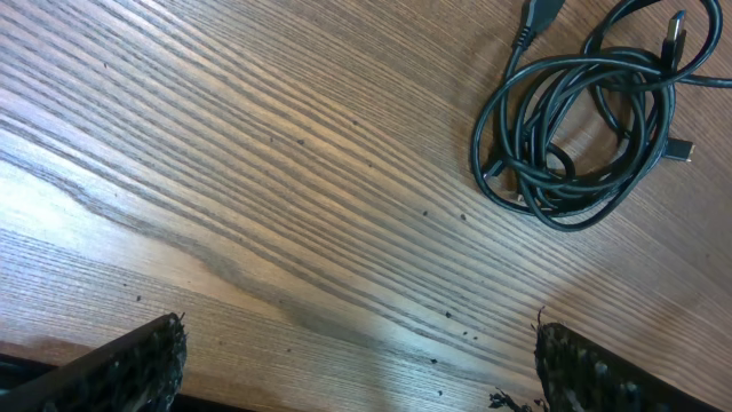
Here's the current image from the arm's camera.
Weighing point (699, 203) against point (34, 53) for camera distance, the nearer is point (34, 53).
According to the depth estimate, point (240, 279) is 247 millimetres from the camera.
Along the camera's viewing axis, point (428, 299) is 286 millimetres out.
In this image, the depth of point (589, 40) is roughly 239 millimetres.
